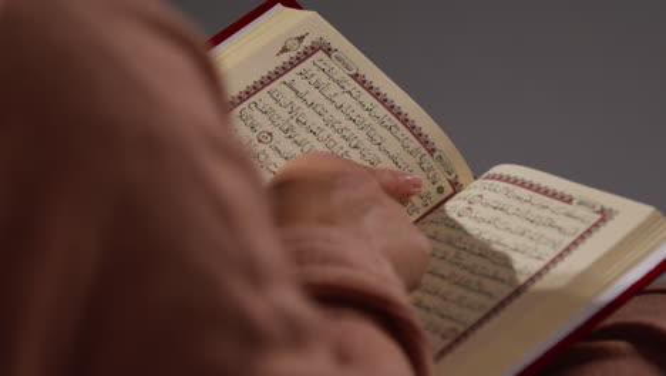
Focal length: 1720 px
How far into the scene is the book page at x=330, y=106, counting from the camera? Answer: About 96.7 cm
